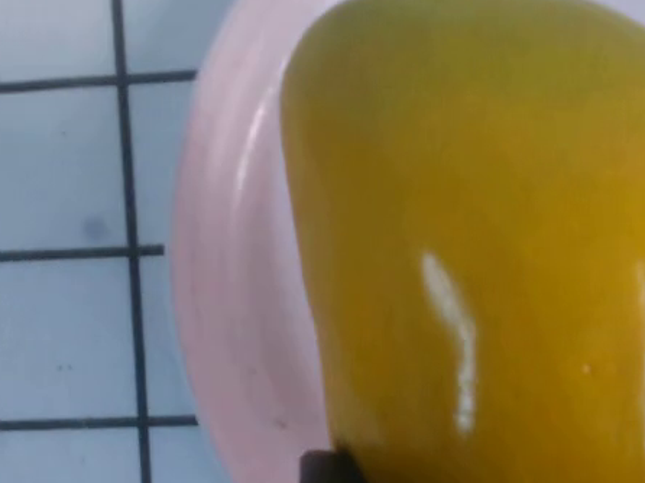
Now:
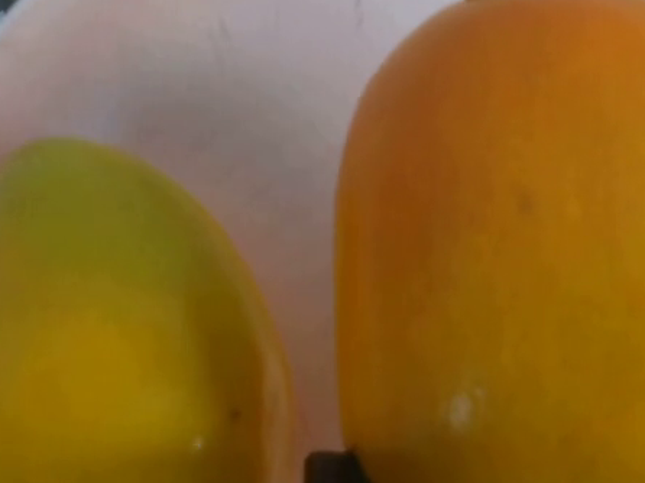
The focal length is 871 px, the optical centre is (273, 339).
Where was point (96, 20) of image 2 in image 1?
out of view
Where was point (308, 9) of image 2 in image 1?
out of view
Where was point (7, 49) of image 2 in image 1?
out of view
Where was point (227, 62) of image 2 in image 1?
out of view
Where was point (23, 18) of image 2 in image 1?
out of view
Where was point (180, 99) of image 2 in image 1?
out of view
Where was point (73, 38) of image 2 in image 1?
out of view
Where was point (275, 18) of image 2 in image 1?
out of view
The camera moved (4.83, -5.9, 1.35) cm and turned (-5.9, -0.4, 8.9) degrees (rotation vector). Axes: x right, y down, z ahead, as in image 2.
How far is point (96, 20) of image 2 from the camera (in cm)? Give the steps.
Same point in image 1: out of view, so can't triangulate
Depth by eye ≈ 17.5 cm
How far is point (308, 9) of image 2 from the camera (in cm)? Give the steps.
Same point in image 1: out of view, so can't triangulate
Depth by eye ≈ 17.0 cm
